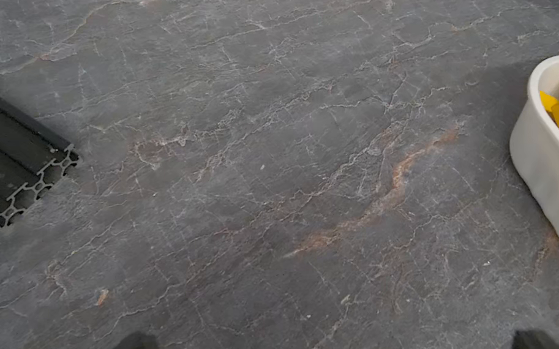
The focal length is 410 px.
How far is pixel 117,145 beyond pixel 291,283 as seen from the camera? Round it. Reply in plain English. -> I'd say 5 cm.
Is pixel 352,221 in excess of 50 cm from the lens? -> No
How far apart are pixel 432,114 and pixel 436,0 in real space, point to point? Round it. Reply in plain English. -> The distance is about 16 cm.
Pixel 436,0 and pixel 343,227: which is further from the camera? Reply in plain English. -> That would be pixel 436,0.
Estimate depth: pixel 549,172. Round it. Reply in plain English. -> Approximately 26 cm.
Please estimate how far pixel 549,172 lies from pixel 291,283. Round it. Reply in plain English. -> Looks like 19 cm.
